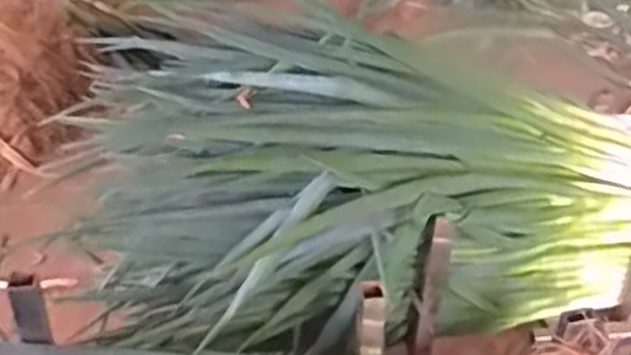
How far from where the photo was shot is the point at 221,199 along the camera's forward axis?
3.085 ft

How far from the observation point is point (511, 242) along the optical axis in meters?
0.97

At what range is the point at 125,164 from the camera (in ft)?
3.44

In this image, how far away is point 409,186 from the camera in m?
0.86

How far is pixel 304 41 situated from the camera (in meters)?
1.06

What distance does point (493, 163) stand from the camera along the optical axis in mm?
925

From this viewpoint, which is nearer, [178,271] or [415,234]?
[415,234]

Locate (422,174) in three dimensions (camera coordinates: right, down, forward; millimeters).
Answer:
(117, -3, 881)

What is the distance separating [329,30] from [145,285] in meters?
0.40

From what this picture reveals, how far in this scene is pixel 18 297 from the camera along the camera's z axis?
2.608 feet

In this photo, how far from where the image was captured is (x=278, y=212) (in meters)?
0.90

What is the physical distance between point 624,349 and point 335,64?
0.57m

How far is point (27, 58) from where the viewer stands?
5.302 ft

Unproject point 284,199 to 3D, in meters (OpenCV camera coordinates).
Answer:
(-0.032, 0.024, 0.905)

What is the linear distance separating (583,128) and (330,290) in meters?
0.40

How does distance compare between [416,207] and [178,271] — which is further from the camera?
[178,271]

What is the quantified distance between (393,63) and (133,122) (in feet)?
1.07

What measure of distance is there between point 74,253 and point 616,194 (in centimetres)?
91.1

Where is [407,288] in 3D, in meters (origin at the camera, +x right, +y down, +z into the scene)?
(0.111, 0.134, 0.985)

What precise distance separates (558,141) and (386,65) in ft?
0.76

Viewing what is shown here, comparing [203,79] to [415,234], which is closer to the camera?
[415,234]
